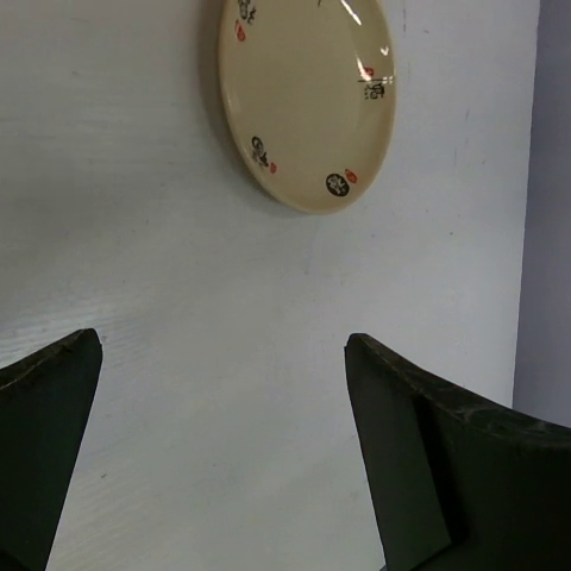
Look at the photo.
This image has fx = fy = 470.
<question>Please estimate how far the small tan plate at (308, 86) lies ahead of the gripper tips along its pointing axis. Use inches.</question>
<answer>Approx. 7.4 in.</answer>
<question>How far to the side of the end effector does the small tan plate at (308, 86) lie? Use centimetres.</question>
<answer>4.7 cm to the right.</answer>
